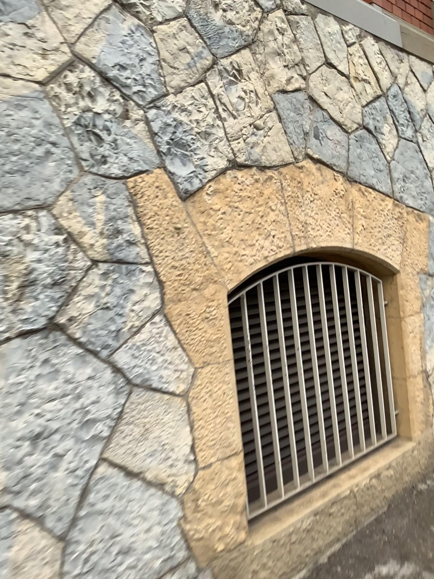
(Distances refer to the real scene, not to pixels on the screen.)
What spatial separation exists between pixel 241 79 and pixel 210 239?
0.72 meters

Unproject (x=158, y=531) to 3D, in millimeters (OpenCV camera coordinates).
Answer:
(-189, 812, 1570)

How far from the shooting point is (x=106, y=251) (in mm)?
1525

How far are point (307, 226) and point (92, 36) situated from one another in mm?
1183

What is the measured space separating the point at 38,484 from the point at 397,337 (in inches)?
82.7

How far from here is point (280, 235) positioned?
2.08 meters

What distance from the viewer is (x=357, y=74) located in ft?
8.46

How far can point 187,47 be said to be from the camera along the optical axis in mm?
1799

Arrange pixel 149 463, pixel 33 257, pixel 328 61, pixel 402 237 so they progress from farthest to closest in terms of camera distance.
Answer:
1. pixel 402 237
2. pixel 328 61
3. pixel 149 463
4. pixel 33 257

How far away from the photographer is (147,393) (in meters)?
1.59

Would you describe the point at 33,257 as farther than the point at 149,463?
No

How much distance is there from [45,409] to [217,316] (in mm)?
699

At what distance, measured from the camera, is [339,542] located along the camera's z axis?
2184 millimetres

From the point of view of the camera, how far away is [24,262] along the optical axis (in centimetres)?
135

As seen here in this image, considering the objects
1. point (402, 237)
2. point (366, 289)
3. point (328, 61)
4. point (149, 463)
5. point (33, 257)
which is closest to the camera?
point (33, 257)

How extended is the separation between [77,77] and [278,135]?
939 millimetres

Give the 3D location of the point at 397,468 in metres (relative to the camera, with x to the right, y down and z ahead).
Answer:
(0.98, 1.00, 2.60)

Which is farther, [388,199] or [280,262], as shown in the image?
[388,199]

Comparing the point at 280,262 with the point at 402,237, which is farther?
the point at 402,237

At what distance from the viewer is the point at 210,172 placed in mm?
1844

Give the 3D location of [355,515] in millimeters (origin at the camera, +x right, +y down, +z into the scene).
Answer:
(673, 1127, 2328)

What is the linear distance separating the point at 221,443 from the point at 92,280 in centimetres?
79

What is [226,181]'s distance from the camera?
6.22 ft
